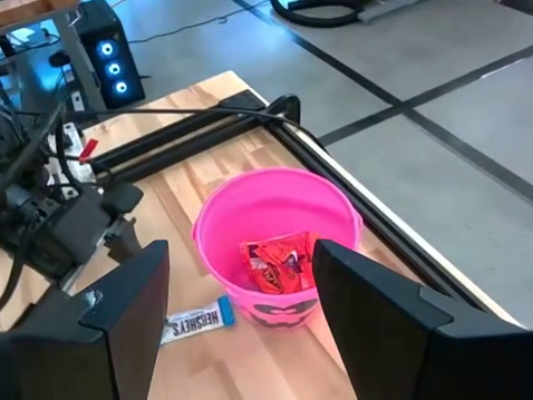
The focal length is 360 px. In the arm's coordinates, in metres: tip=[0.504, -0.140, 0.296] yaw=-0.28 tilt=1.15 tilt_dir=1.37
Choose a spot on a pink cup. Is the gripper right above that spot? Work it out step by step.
Pink cup: pixel (246, 208)
Going straight down, the gripper lands: below the image
Error right in the image ~ -0.014 m
Error up in the image ~ 0.212 m
Image right, in the arm's axes = (cos(yaw), sin(yaw)) = (cos(-0.28), sin(-0.28)) = (0.961, -0.276)
Image up, in the arm's axes = (-sin(yaw), cos(yaw)) = (0.276, 0.961)
Move = error right * image right + error up * image up = -0.014 * (0.961, -0.276) + 0.212 * (0.276, 0.961) = (0.045, 0.208) m
New position = tip + move = (0.504, -0.140) + (0.045, 0.208) = (0.549, 0.068) m
Distance to move = sqrt(0.045**2 + 0.208**2) = 0.213 m
Lined up (within 0.02 m)? 0.213 >= 0.02, so no
